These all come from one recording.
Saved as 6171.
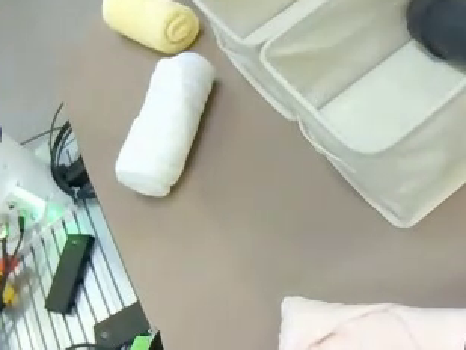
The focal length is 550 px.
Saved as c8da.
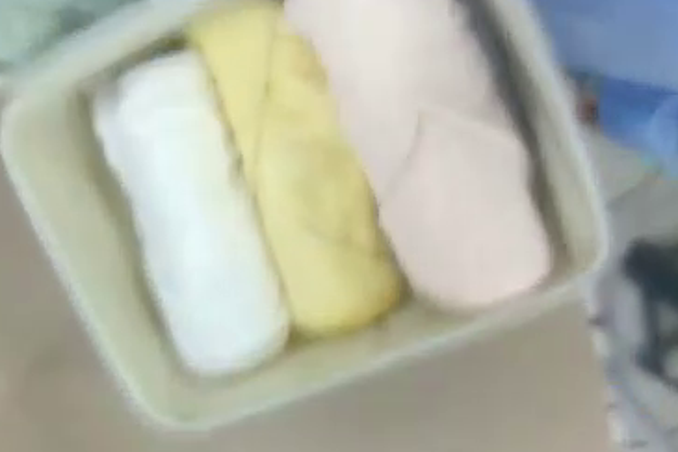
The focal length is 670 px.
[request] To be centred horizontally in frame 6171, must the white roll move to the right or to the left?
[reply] Right.
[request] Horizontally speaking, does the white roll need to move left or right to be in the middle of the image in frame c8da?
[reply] Right.
